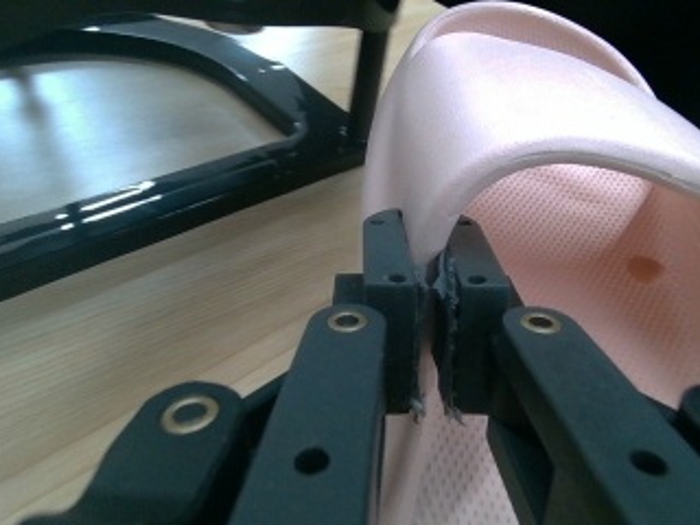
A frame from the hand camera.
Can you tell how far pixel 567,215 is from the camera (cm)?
18.1 cm.

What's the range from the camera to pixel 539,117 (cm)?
The depth is 9.7 cm.

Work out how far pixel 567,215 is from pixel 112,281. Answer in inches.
Just about 7.3 in.

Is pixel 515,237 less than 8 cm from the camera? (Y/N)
N

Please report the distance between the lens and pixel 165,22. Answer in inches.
It's roughly 13.8 in from the lens.

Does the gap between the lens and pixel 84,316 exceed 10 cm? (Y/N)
Y

